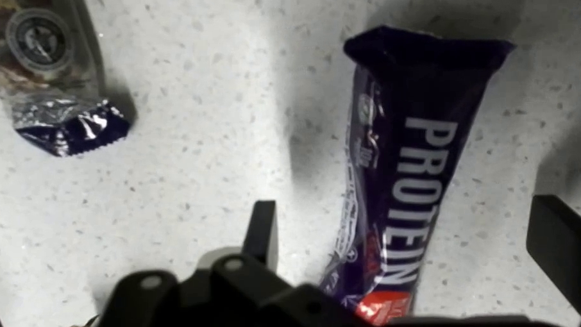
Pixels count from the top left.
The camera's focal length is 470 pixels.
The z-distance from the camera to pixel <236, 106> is 170mm.
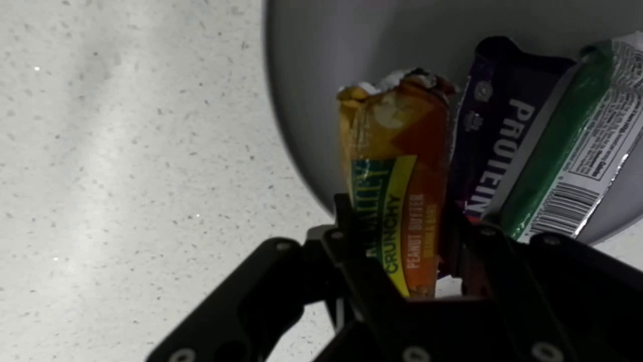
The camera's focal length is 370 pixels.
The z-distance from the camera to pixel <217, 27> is 170mm.
